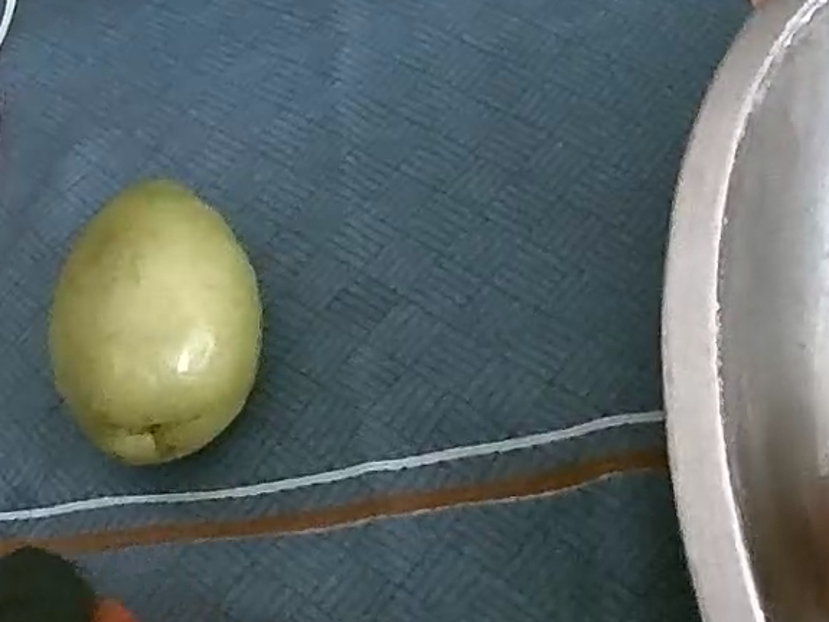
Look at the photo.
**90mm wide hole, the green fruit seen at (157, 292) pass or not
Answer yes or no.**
Yes

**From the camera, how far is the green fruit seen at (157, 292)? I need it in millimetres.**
136mm

